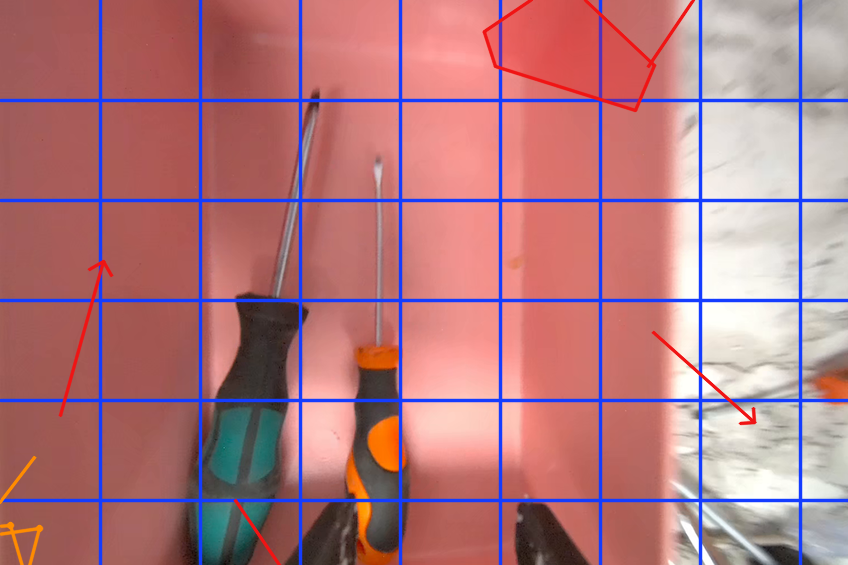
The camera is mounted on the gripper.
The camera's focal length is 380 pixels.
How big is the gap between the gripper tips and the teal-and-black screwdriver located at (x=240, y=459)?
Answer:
76 mm
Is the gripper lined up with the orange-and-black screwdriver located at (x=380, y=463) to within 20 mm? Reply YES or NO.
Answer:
NO
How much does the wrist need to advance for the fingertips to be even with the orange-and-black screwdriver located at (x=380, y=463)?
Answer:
41 mm
